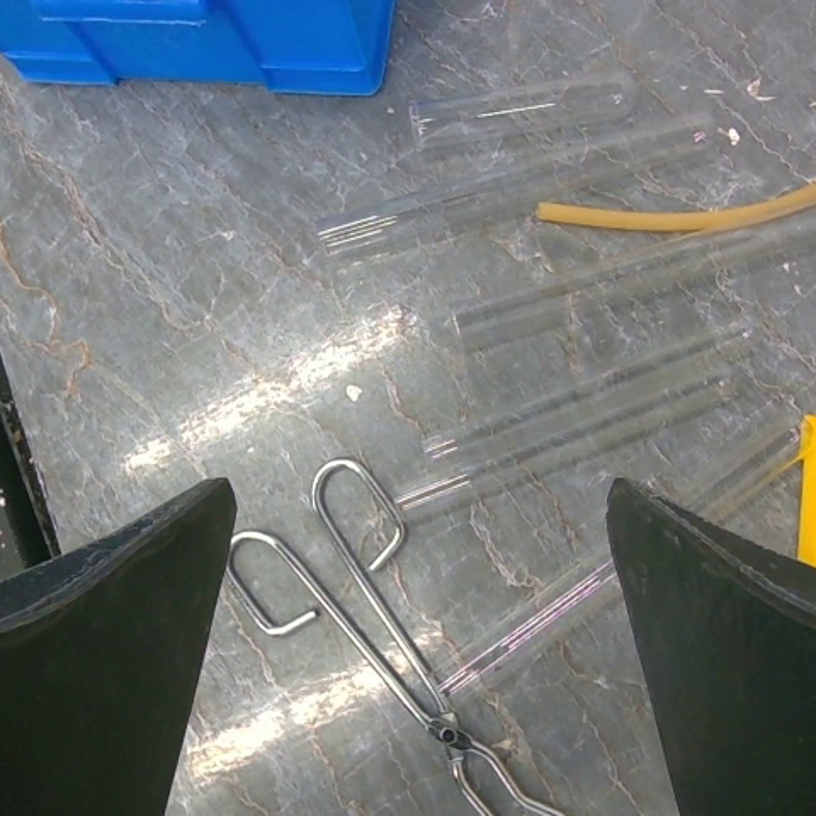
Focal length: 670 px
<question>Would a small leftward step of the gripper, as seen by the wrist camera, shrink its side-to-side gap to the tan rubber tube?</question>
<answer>No</answer>
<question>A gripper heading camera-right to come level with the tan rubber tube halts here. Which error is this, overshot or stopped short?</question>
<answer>Stopped short</answer>
